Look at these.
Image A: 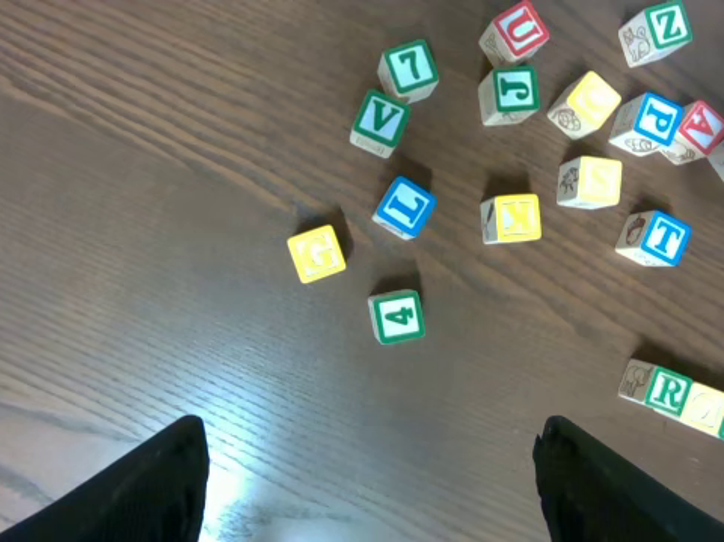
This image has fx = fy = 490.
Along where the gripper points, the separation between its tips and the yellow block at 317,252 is 214 mm.
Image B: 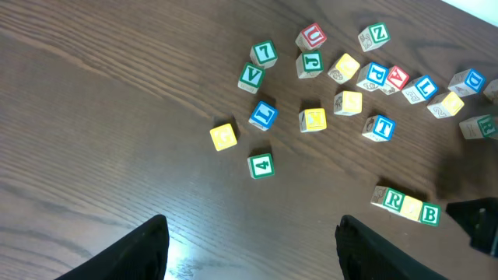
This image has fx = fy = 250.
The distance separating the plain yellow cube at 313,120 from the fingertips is 291 mm.
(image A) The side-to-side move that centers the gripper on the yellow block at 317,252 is 32 mm to the left.
